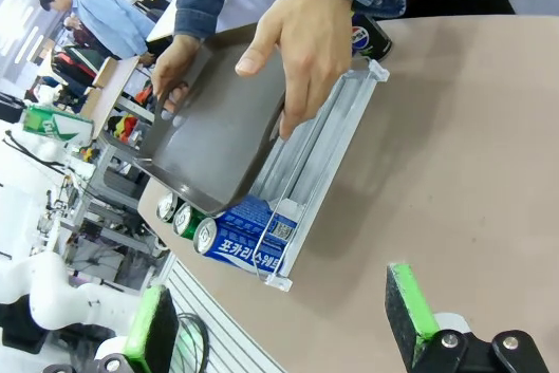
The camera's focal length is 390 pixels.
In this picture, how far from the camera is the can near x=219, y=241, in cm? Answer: It's 49.2 centimetres away.
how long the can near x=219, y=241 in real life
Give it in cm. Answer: About 13.0 centimetres, I think.
